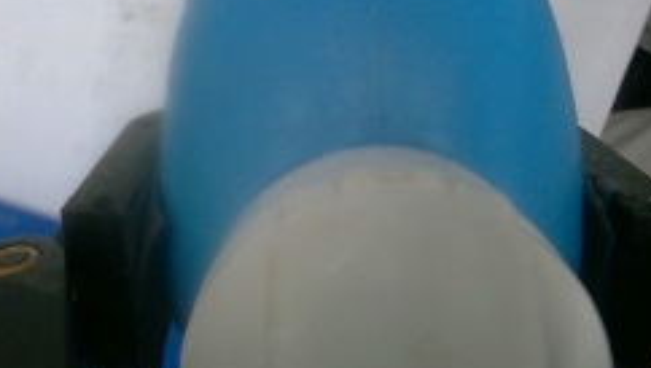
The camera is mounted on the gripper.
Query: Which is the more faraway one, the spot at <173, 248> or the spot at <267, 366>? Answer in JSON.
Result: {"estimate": "spot at <173, 248>"}
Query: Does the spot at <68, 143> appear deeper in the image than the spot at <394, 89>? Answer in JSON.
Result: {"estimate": true}
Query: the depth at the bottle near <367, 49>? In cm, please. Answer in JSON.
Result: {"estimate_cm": 7.3}
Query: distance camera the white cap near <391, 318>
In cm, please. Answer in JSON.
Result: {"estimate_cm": 5.7}
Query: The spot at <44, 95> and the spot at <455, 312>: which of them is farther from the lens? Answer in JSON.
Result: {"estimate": "spot at <44, 95>"}
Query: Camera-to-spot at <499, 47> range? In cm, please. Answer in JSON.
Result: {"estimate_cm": 7.4}
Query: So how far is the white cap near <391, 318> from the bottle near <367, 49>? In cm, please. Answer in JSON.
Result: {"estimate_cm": 3.4}
